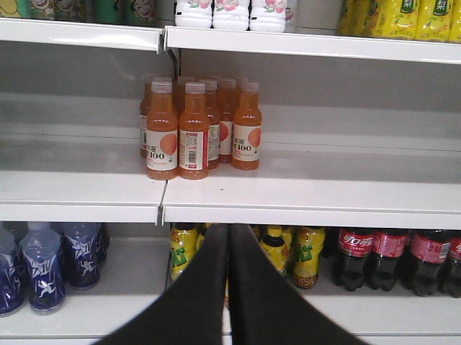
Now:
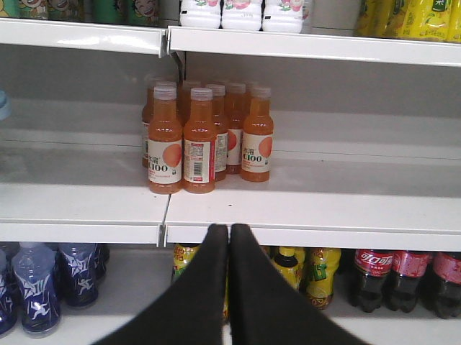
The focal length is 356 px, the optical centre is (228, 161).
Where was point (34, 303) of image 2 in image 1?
[41, 282]
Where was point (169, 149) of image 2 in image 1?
[166, 139]
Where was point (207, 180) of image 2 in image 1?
[200, 167]
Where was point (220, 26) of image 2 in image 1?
[212, 26]
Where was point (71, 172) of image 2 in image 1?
[74, 161]
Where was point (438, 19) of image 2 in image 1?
[406, 20]
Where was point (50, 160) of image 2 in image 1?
[53, 151]
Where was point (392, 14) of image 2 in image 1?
[368, 15]
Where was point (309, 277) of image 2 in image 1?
[296, 259]
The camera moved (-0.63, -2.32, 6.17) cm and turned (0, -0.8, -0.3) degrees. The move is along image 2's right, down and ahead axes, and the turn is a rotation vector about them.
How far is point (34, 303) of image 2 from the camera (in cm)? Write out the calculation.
Same point in image 1: (41, 282)
Lens distortion: small
Without the rotation = (41, 282) rotated by (0, 0.8, 0.3) degrees = (47, 280)
Shift in y = 280 - 303 = -23 px
Pixels from centre = 280 - 161 = 119 px
Depth = (focal length * move down - pixels from centre * move ahead) / shift = (356 * (-2.32) - 119 * 6.17) / (-23) = (-825.92 - 734.23) / (-23) = -1560.15 / (-23) = 67.8 cm
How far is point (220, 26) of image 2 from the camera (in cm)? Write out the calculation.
Same point in image 1: (212, 26)
Lens distortion: small
Without the rotation = (212, 26) rotated by (0, 0.8, 0.3) degrees = (218, 26)
Shift in x = 218 - 220 = -2 px, too small to triangulate
Depth ~ 57.0 cm
